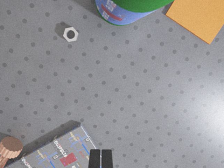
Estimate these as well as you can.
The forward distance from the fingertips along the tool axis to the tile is 0.10 meters.
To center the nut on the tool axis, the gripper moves 0.04 meters left and 0.11 meters up.
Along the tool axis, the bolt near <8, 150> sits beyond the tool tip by 0.06 meters.
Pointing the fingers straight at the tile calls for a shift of 0.13 meters right and 0.13 meters up.
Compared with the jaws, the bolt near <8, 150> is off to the left.
